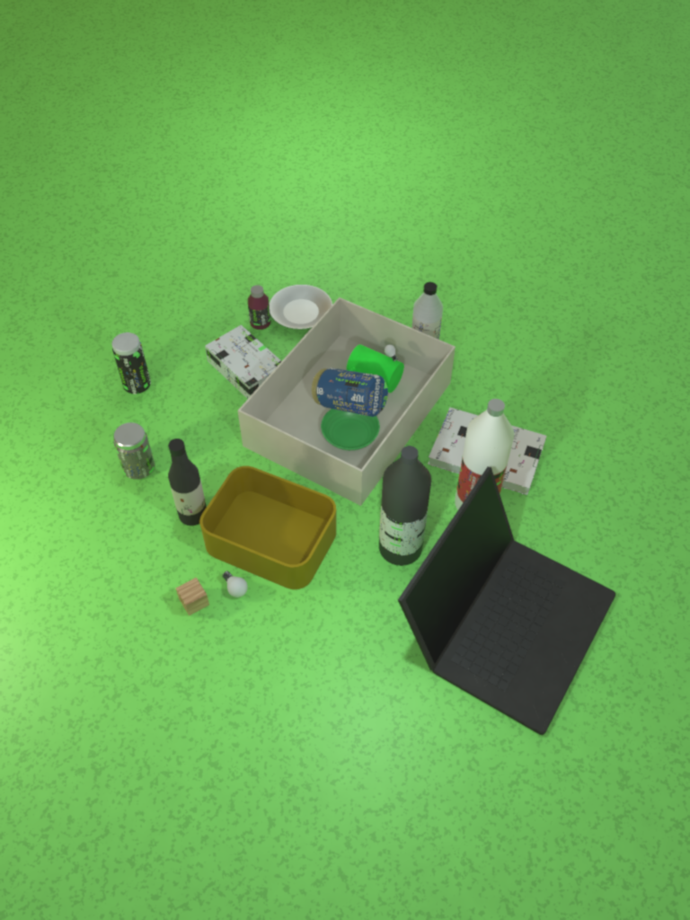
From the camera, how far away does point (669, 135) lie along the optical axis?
104.69 inches

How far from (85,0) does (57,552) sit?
227.4cm

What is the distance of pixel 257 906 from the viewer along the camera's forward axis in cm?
140.4

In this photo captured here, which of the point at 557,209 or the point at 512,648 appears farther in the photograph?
the point at 557,209

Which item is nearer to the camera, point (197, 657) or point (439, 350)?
point (197, 657)

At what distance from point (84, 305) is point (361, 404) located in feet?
2.66

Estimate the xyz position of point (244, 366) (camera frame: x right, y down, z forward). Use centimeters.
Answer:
(-22.6, -21.2, 202.4)

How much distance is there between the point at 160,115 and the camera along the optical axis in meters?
2.72

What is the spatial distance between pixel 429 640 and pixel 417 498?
0.833 ft

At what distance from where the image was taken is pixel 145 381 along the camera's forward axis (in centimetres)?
202.4

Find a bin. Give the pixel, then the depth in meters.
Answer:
(269, 526), 1.824 meters

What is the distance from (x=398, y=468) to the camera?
1.57m

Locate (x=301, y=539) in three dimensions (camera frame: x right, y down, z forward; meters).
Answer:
(-0.088, 0.160, 1.806)

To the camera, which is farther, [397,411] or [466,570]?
[397,411]

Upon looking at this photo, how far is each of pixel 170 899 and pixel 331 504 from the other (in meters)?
0.74

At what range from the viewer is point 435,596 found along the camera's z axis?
1588 millimetres

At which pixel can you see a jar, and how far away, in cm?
(131, 363), 195.7 cm

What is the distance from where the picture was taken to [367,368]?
6.578 feet

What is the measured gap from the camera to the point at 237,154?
2.60 m
